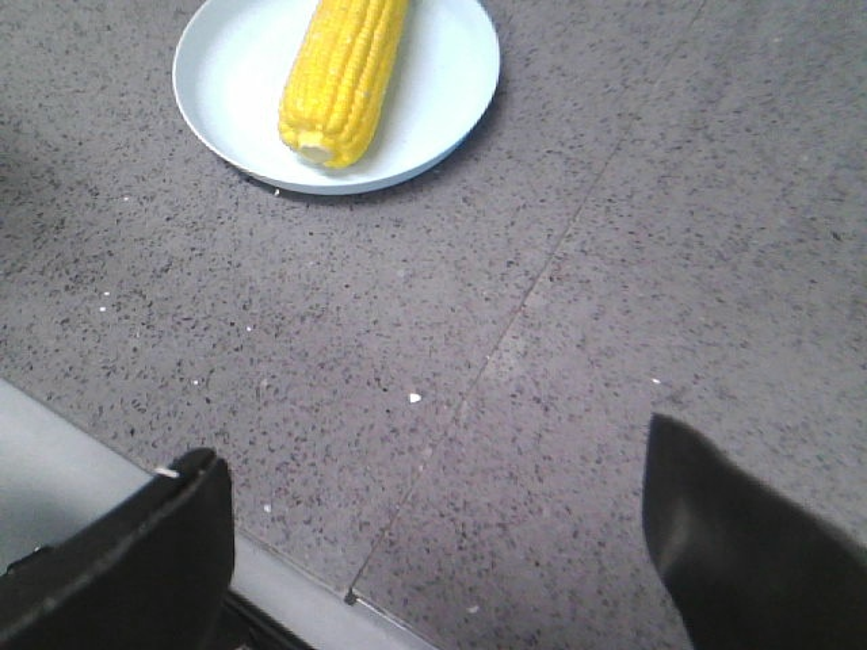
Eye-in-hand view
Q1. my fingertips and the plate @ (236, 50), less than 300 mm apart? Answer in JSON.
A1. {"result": false}

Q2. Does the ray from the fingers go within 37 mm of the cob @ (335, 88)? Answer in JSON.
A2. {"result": false}

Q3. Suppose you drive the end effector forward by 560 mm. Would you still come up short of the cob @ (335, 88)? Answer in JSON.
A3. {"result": false}

